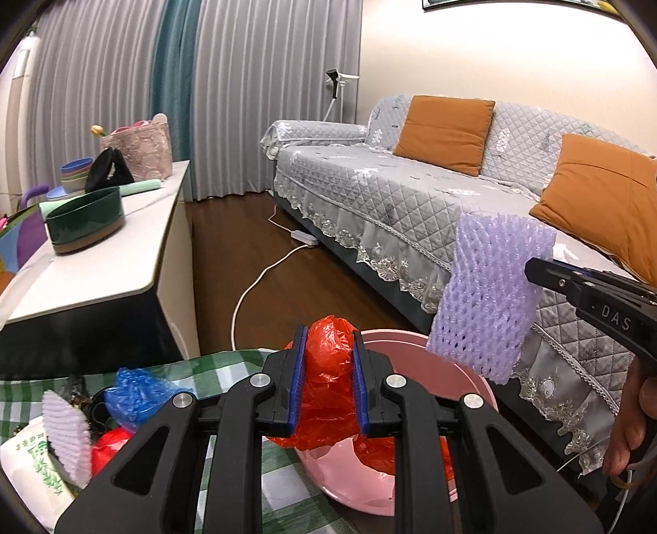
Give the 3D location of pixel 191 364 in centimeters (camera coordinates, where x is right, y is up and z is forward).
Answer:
(-14.7, -10.4, 23.2)

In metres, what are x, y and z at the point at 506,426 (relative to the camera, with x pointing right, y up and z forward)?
(0.049, -0.044, 0.047)

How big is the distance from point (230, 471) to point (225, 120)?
212.1cm

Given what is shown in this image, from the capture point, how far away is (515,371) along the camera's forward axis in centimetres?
38.5

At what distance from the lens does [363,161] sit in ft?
3.076

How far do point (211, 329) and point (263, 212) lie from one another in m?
1.070

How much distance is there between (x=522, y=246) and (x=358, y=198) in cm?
65.8

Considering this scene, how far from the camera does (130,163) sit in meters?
0.511

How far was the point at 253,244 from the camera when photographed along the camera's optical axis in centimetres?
120.3

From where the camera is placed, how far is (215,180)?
183.8 centimetres

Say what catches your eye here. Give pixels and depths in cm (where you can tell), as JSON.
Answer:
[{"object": "green checked cloth", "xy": [229, 370], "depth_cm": 23.3}, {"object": "blue bag", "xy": [134, 392], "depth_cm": 14.5}, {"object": "crumpled red plastic bag", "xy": [329, 353], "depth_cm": 10.5}, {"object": "white cable", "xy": [257, 281]}]

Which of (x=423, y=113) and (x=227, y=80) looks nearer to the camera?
(x=423, y=113)

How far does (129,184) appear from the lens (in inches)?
18.39

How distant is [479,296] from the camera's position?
18.7 centimetres

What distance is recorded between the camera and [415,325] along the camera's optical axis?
67.7 centimetres

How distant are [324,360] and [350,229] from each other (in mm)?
772

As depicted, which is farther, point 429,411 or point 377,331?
point 377,331

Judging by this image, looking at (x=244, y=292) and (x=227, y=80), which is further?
(x=227, y=80)
